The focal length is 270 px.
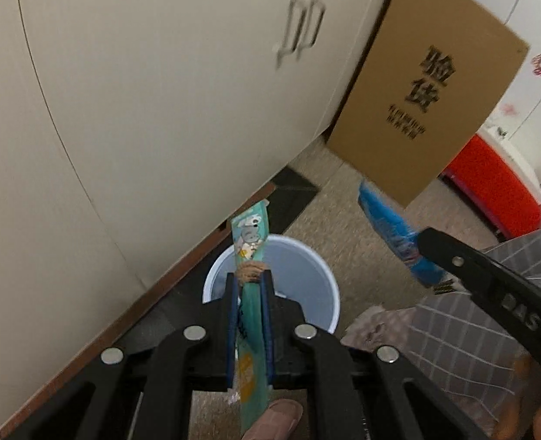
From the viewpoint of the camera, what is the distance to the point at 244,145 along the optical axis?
508 millimetres

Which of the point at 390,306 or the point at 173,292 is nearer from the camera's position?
the point at 173,292

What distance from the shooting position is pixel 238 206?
0.748 metres

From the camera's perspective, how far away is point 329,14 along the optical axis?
0.393 m

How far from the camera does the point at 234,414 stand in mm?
543

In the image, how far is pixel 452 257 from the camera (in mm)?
132

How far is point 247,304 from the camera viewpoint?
0.121 metres

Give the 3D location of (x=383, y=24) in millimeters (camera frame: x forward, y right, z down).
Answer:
(608, 368, -598)

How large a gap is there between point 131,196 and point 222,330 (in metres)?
0.289

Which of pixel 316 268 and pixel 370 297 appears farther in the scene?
pixel 370 297

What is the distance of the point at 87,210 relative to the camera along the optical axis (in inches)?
9.92

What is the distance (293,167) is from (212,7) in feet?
2.586

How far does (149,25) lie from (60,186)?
17.1 centimetres

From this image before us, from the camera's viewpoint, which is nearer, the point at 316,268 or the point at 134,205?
the point at 134,205

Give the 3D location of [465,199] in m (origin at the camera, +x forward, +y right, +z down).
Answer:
(1.186, 1.089, -0.106)

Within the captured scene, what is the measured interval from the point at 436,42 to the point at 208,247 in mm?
924

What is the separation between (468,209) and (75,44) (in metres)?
1.593

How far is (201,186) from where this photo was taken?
47.1 centimetres

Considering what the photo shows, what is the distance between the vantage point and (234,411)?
54.5 cm

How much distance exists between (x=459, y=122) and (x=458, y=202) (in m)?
0.643

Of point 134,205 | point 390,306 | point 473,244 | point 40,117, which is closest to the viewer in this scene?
point 40,117

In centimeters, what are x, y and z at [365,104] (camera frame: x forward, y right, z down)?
(85.4, 34.8, -40.9)

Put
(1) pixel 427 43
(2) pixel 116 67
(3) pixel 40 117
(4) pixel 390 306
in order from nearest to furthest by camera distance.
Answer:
(3) pixel 40 117 → (2) pixel 116 67 → (1) pixel 427 43 → (4) pixel 390 306
